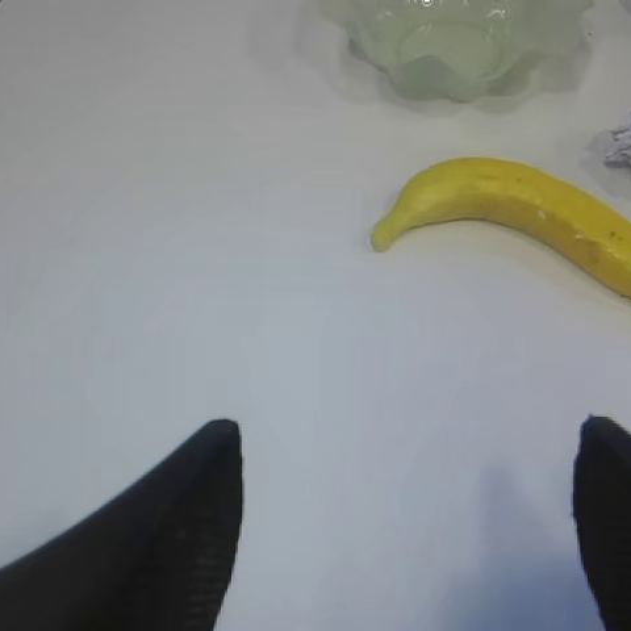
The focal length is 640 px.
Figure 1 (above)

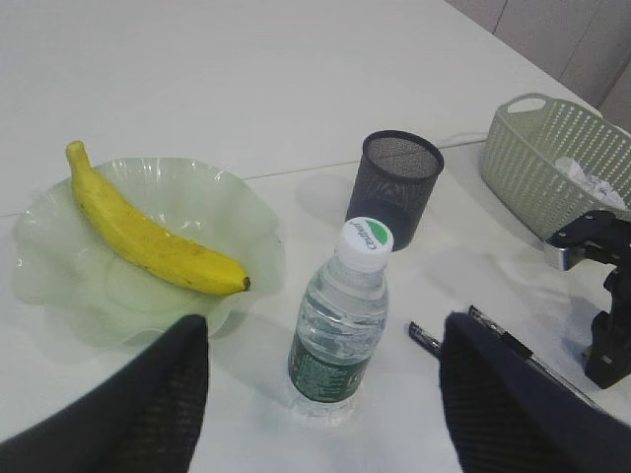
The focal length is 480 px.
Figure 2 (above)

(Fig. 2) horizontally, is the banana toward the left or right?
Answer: left
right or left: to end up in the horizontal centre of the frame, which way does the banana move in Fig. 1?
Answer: left
